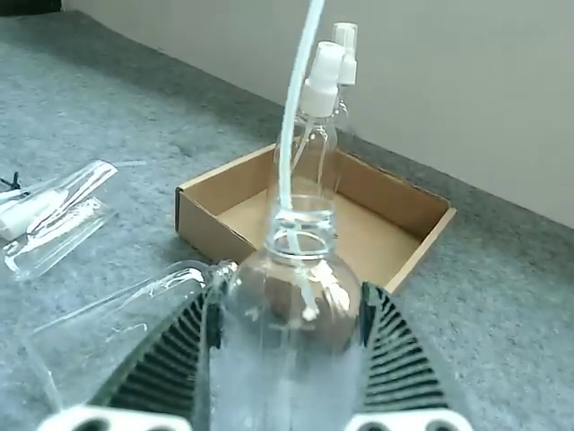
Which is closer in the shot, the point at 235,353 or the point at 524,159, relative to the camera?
the point at 235,353

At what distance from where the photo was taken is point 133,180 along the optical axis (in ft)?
1.12

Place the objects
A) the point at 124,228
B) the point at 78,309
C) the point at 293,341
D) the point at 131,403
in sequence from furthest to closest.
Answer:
the point at 124,228
the point at 78,309
the point at 293,341
the point at 131,403

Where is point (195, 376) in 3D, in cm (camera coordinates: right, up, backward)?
(-2.2, -3.5, -8.9)

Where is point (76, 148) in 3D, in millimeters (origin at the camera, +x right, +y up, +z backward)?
(-196, 60, -362)

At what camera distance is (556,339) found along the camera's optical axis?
288mm

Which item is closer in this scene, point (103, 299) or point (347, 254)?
point (103, 299)

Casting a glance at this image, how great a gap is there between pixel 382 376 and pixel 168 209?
0.867 feet

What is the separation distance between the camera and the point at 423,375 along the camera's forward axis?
0.280ft

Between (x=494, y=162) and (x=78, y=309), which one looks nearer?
(x=78, y=309)

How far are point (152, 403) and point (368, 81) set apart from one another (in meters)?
0.43

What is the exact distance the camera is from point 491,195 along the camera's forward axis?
1.435ft

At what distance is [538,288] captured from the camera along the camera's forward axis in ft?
1.08

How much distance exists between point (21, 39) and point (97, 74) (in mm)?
148

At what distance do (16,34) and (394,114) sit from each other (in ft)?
1.68

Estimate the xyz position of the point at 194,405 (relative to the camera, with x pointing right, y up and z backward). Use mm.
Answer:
(-21, -38, -82)

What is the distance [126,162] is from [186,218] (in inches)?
4.73

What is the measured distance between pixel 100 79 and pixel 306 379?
48.1 centimetres

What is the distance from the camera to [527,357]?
10.64 inches

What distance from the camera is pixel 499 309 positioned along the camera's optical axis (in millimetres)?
302

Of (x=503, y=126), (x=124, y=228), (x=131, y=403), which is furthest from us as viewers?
(x=503, y=126)

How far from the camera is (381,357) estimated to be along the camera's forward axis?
3.62 inches

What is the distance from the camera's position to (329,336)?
116 mm
